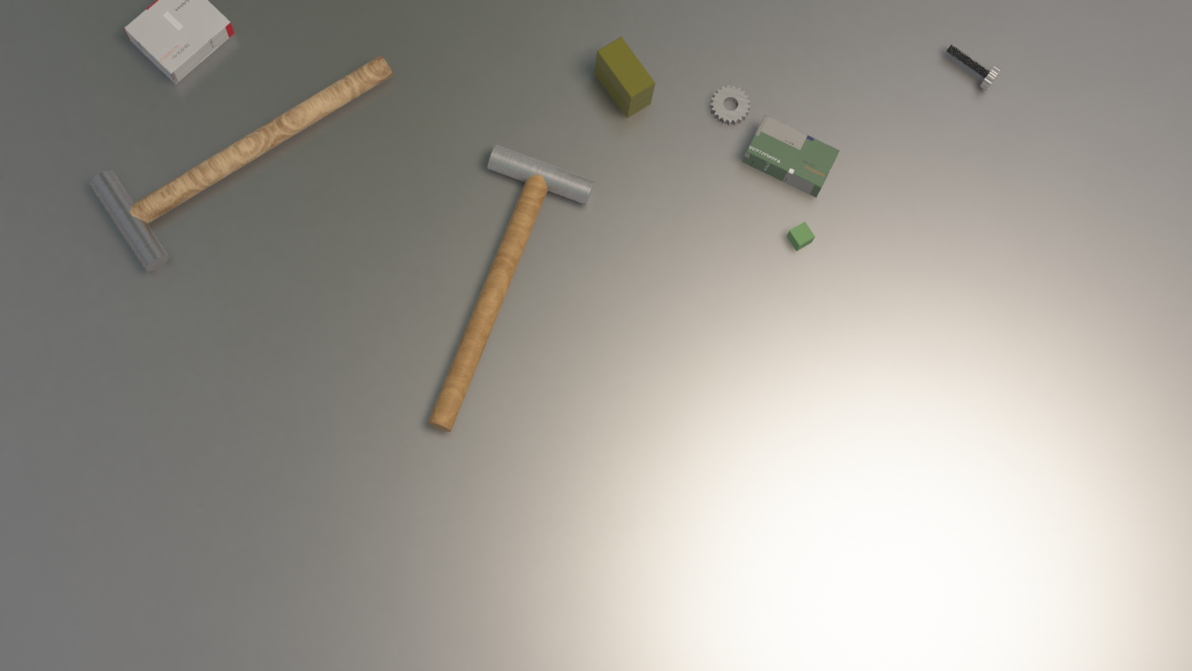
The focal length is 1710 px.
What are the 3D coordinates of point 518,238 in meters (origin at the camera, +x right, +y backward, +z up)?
(-0.079, -1.750, 0.100)

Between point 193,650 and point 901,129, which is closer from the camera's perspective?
point 193,650

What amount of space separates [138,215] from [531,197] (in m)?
0.401

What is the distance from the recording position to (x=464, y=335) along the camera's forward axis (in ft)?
5.660

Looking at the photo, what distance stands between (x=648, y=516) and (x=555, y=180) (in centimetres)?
36.0

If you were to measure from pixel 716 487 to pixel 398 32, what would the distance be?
1.943 feet

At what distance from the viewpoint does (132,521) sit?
66.09 inches

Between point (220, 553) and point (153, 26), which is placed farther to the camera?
point (153, 26)

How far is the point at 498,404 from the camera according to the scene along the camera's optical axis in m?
1.729

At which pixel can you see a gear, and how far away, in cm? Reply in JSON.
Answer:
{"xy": [733, 97], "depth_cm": 181.9}

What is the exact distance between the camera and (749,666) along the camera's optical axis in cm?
167.5

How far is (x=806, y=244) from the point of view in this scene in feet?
5.864

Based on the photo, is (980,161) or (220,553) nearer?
(220,553)

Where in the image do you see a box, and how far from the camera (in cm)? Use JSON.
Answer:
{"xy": [624, 77], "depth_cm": 176.7}

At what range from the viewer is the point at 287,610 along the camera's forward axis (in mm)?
1665

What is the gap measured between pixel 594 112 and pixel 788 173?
21.7 cm

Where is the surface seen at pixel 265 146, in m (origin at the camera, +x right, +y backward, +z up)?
(-0.342, -1.765, 0.196)

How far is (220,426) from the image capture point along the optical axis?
170.8cm

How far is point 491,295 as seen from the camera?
1.732m
